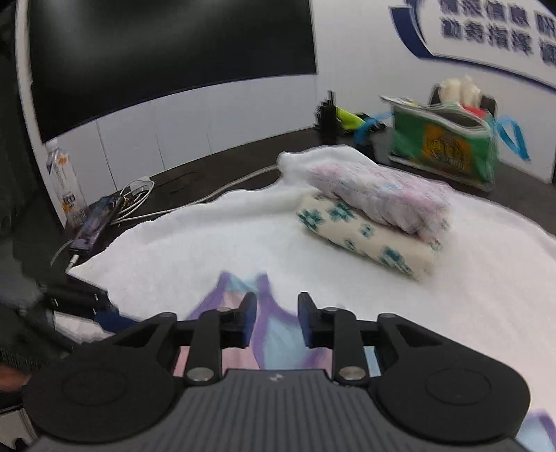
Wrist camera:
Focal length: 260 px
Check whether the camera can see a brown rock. No.
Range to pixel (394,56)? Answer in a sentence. Its depth is about 189.6 centimetres.
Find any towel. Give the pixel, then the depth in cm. (208,250), 35.2 centimetres
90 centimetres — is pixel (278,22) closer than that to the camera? No.
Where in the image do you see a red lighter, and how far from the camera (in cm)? I don't see the red lighter anywhere in the frame.
